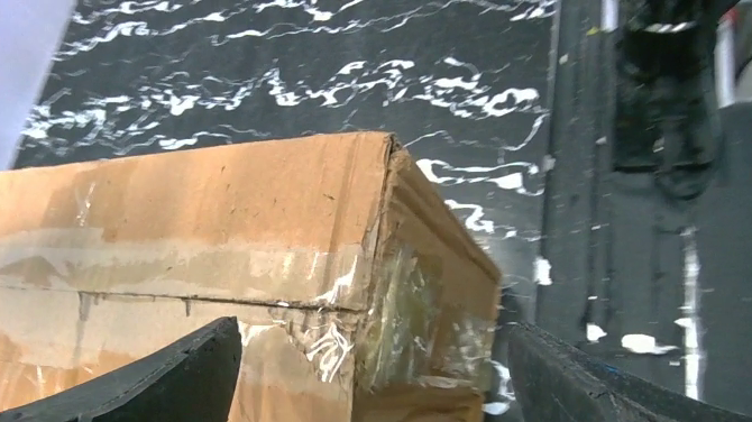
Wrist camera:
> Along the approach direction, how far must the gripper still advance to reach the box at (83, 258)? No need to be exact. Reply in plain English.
Estimated 6 centimeters.
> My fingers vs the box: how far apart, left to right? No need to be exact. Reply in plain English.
My estimate is 13 centimeters left.
